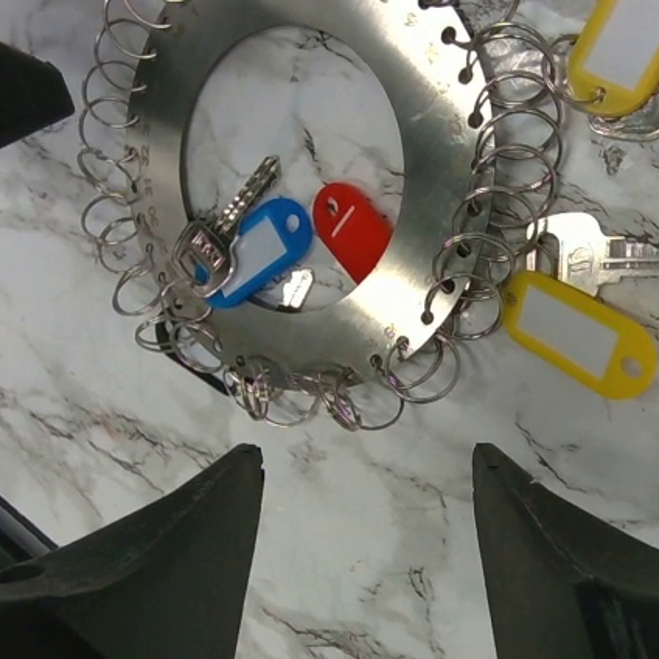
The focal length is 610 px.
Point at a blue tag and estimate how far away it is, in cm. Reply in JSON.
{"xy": [272, 244], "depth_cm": 20.3}
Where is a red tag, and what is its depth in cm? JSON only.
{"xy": [352, 229], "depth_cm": 18.9}
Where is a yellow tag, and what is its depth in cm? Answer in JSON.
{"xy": [560, 322], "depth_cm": 16.4}
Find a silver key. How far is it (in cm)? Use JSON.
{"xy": [594, 260], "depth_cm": 16.2}
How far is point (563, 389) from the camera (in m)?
0.177
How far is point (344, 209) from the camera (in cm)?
18.8
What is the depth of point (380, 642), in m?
0.235
